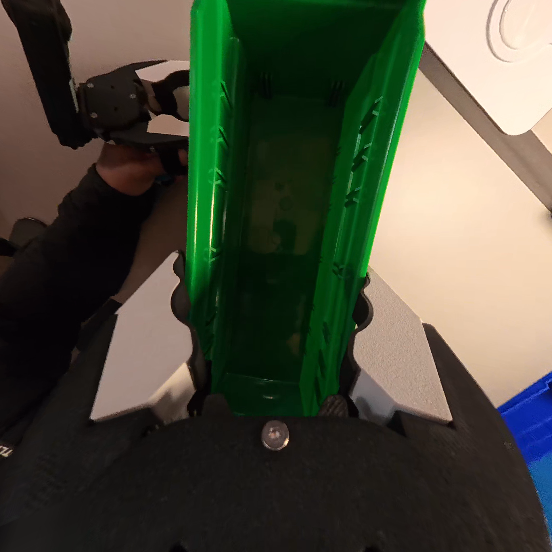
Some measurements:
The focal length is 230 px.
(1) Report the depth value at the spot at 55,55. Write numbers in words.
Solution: One hundred seventy-eight millimetres
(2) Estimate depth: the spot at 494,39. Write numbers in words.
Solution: Two hundred eighty-nine millimetres
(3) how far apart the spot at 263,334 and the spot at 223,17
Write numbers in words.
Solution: Two hundred thirteen millimetres
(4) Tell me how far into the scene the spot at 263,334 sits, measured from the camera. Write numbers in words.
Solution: Two hundred nineteen millimetres
